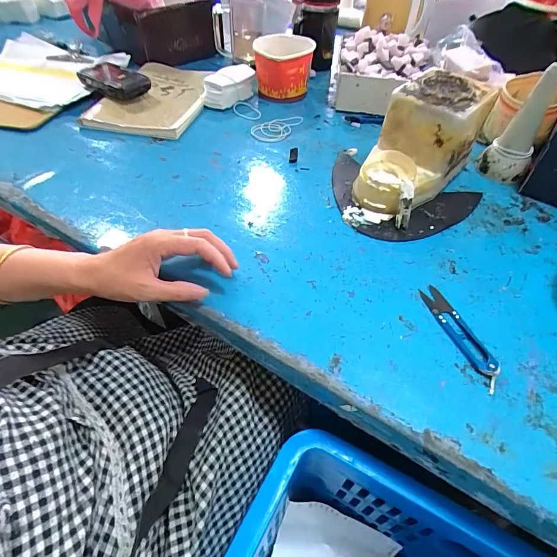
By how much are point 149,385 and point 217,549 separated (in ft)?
0.568

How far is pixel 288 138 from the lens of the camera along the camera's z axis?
1.956 ft

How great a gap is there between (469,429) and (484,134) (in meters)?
0.504

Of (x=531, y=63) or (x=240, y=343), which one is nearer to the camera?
(x=240, y=343)

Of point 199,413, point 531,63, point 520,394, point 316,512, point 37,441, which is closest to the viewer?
point 37,441

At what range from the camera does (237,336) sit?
35.0 centimetres

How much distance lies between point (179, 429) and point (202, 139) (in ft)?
1.483

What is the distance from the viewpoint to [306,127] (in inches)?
24.65

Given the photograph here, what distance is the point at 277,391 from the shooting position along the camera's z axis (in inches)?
16.94

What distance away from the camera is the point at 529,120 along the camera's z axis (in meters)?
0.474

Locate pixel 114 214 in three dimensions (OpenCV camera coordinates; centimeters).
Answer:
(-21.6, -8.5, 46.6)

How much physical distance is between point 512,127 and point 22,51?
99.7 cm

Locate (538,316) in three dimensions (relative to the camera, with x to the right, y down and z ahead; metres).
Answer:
(0.271, 0.040, 0.367)

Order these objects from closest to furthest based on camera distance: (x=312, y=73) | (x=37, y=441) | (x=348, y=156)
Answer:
1. (x=37, y=441)
2. (x=348, y=156)
3. (x=312, y=73)

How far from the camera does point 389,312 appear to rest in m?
0.368

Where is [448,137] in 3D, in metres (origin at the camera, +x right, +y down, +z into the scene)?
(0.205, -0.170, 0.426)

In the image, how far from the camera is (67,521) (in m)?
0.255

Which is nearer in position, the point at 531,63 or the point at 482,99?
the point at 482,99

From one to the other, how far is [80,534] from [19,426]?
0.298 ft

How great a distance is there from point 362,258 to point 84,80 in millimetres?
632

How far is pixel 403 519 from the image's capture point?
36.9cm

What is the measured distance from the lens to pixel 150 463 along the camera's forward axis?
1.061 feet

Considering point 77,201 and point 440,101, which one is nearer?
point 440,101
